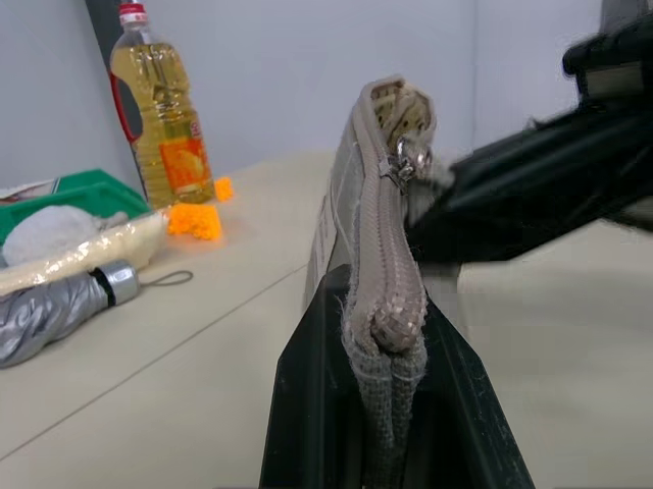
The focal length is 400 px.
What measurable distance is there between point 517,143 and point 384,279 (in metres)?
0.069

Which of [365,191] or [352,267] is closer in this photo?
[352,267]

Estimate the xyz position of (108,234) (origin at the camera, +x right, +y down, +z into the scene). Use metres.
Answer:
(-0.192, -0.010, 0.358)

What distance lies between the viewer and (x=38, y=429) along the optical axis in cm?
22.6

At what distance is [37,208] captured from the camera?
428 mm

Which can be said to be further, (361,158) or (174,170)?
(174,170)

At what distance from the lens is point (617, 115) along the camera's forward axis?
0.104 meters

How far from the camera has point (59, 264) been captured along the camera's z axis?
333 mm

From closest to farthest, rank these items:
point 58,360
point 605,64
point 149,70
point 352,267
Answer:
point 352,267
point 605,64
point 58,360
point 149,70

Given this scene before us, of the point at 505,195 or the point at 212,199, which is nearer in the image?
the point at 505,195

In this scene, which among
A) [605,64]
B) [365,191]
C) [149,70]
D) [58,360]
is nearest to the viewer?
[365,191]

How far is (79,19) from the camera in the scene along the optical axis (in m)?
0.791

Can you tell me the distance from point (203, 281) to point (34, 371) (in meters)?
0.139

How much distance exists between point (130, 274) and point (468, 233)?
1.041 ft

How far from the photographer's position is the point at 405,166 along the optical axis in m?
0.094

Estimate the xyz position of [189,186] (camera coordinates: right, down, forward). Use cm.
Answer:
(-18.8, -8.2, 55.9)

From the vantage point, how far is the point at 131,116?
0.542 m

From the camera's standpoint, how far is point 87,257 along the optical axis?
34.3 cm

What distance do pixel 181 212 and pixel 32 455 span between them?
304 millimetres

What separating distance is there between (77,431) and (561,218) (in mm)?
254

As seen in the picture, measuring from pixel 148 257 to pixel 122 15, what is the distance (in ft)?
1.113

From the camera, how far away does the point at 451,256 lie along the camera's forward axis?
0.348 feet

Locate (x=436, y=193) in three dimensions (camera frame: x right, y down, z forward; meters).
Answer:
(0.026, -0.013, 0.097)
